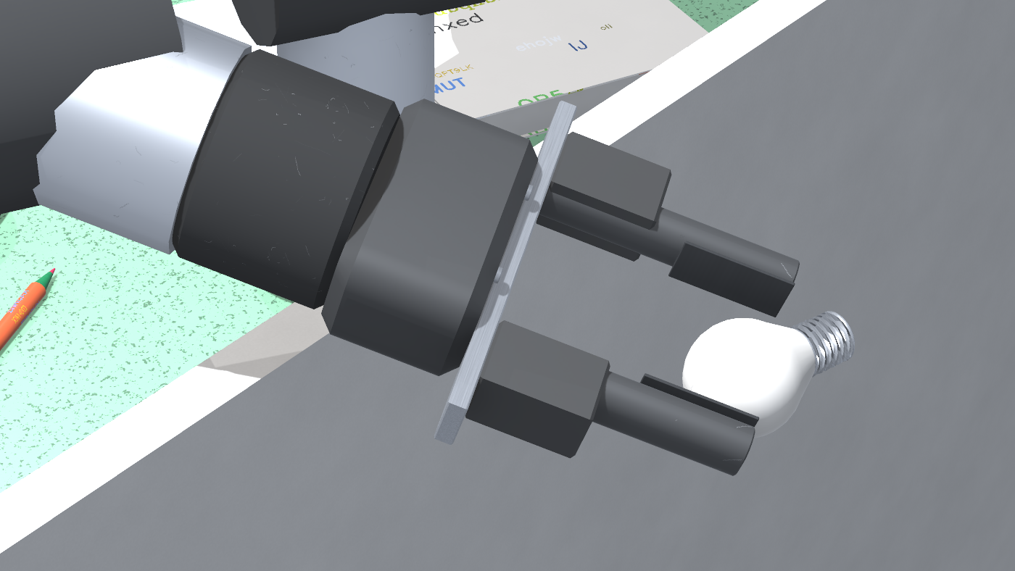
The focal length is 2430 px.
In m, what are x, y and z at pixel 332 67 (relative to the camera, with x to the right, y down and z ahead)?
(-0.073, -0.091, 1.007)

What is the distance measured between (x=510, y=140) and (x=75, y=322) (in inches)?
14.33

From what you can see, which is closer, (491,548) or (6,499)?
(6,499)

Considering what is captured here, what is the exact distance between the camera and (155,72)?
703 mm

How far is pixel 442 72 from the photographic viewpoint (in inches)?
46.50

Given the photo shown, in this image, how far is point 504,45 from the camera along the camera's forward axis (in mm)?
1203

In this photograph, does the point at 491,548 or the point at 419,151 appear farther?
the point at 491,548

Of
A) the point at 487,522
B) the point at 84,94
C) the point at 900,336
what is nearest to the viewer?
the point at 84,94

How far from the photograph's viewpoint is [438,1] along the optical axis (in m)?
1.00

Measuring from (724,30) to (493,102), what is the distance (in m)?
0.24

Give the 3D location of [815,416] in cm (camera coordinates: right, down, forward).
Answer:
(14.1, 6.0, 110.7)

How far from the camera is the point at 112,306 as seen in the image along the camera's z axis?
1054 mm

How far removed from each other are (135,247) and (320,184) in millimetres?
407

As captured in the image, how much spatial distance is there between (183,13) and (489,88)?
166 mm

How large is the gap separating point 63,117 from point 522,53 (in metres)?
0.52

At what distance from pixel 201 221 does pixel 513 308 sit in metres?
0.18

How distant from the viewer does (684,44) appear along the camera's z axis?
1.21 metres

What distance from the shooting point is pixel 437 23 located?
1220mm

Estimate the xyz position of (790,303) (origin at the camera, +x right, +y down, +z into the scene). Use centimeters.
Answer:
(12.1, 0.8, 104.0)

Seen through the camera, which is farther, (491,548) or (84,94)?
(491,548)

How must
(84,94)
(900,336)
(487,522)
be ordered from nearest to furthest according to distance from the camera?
1. (84,94)
2. (487,522)
3. (900,336)

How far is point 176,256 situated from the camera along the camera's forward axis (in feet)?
3.56

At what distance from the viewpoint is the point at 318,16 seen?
0.97 metres
